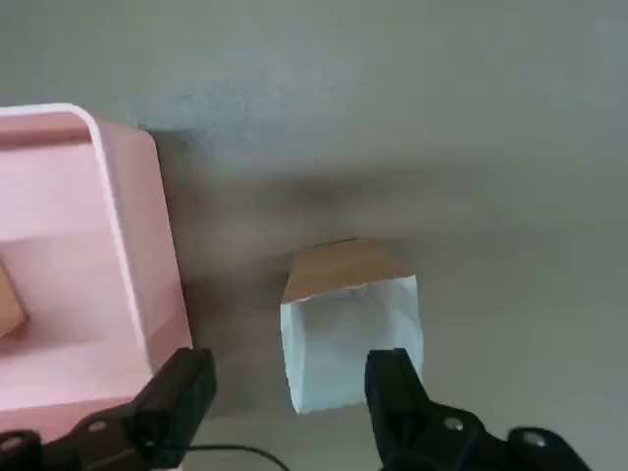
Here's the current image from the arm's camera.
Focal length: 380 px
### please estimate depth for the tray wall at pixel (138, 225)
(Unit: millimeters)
About 222 millimeters from the camera.

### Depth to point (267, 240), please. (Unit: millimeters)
Estimated at 300 millimeters.

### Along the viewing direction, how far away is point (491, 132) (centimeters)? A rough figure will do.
29 centimeters, roughly.

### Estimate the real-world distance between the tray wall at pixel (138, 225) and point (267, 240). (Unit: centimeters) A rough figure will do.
Looks like 10 centimeters.

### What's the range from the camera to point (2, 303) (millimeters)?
I'd estimate 280 millimeters.

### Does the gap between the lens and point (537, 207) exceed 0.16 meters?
Yes

